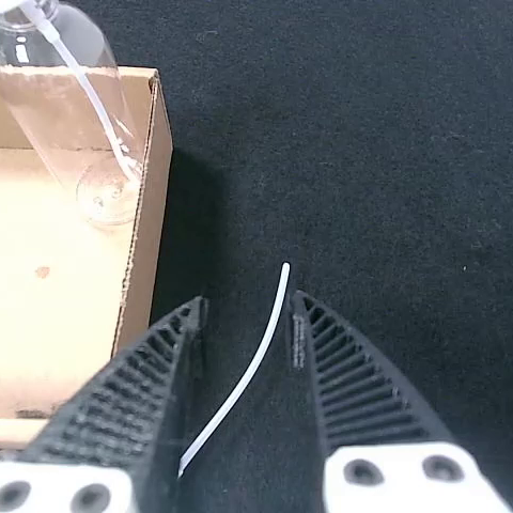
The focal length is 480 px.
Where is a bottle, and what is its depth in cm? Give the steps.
Position in the image: (53, 72)
Edge pixels: (19, 124), (120, 82)
Size in pixels = sqrt((120 - 19)^2 + (124 - 82)^2) = 109 px
Physical size ≈ 3.8 cm
Distance = focal length * physical size / size in pixels = 480 * 3.8 / 109 = 16.7 cm
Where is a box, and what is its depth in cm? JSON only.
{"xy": [34, 294], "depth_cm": 21.8}
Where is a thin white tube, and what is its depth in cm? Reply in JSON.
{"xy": [232, 400], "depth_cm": 19.4}
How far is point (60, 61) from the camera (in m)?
0.15
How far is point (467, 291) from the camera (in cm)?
21.1
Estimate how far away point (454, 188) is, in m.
0.23
